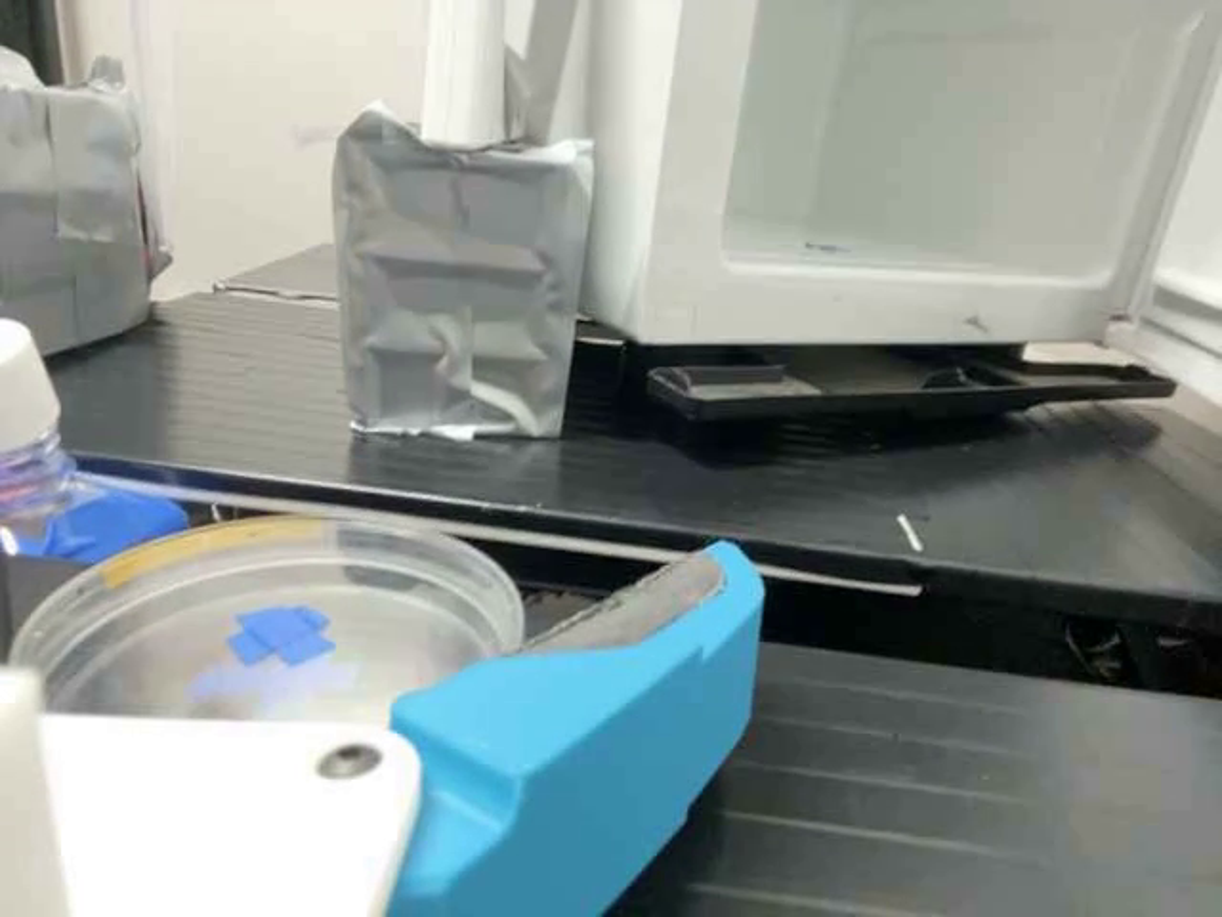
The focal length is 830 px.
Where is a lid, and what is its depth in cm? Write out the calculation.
Pixel: (31, 405)
Opposite edges: (30, 335), (30, 444)
Apparent span = 444 - 335 = 109 px
Real span ≈ 3.1 cm
Depth = focal length * real span / apparent span = 830 * 3.1 / 109 = 23.6 cm
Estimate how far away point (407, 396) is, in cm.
34.1
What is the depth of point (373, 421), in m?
0.343
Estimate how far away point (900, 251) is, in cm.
50.4
